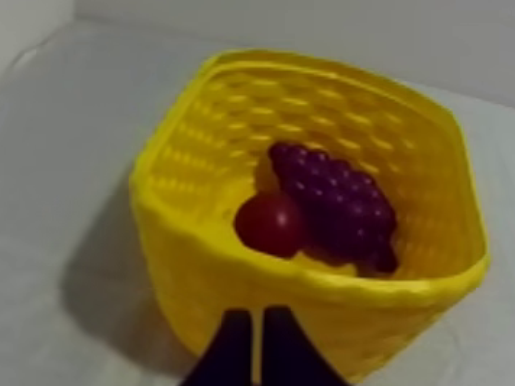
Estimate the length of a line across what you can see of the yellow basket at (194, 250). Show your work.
Actual size ≈ 19.0 cm
Edge pixels: (130, 183), (488, 246)
Apparent size = √((488 − 130)² + (246 − 183)²) = 364 px
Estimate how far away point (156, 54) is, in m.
0.654
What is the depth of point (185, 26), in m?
0.708
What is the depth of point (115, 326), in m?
0.341
